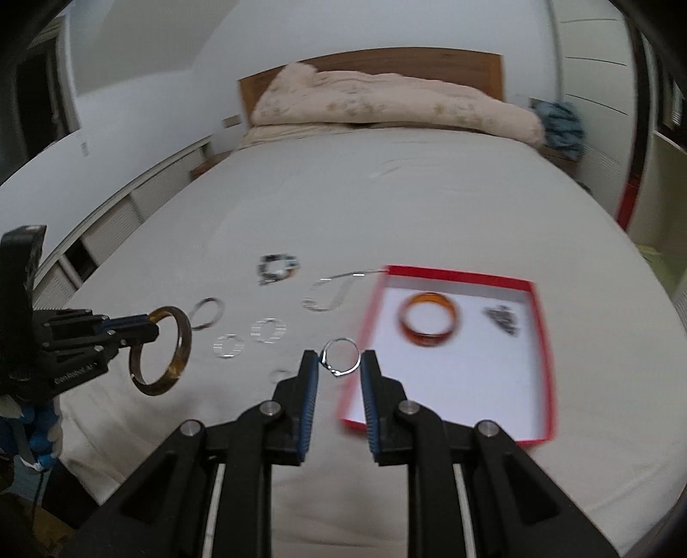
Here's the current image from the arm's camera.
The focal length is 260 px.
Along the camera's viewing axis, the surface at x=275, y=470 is 21.2 cm out.
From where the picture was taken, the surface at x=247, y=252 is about 50.2 cm away.
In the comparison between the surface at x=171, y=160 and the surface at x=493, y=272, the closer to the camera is the surface at x=493, y=272.
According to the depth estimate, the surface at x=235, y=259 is 48.9 cm from the camera.
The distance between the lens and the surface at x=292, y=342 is 32.9 cm.
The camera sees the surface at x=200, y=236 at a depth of 60.4 cm.
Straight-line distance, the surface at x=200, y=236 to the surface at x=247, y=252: 21.2 cm.
